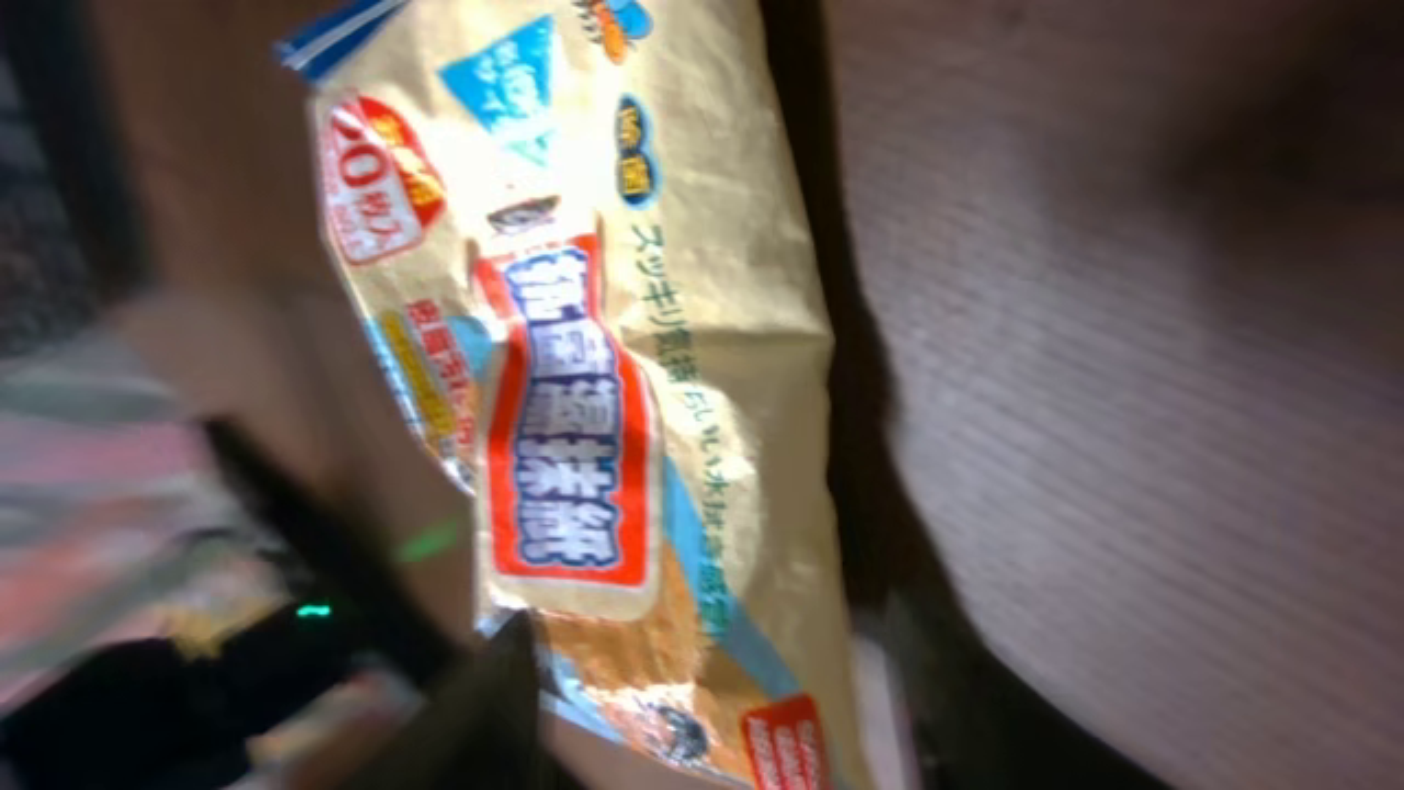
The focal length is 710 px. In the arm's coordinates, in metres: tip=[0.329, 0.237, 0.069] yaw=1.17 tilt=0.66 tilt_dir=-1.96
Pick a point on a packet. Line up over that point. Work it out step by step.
Packet: pixel (567, 231)
Where the gripper would land: (929, 430)
Gap right in the picture: about -0.074 m
Gap up in the picture: about 0.038 m
Picture right, in the arm's axes = (cos(yaw), sin(yaw)) = (cos(1.17), sin(1.17)) = (0.390, 0.921)
Picture up, in the arm's axes = (-sin(yaw), cos(yaw)) = (-0.921, 0.390)
Move = gap right * picture right + gap up * picture up = -0.074 * (0.390, 0.921) + 0.038 * (-0.921, 0.390) = (-0.064, -0.053) m
New position = tip + move = (0.329, 0.237) + (-0.064, -0.053) = (0.265, 0.184) m
Distance to move = sqrt((-0.064)^2 + (-0.053)^2) = 0.083 m
Lined up before the move (within 0.02 m)? 0.083 >= 0.02, so no
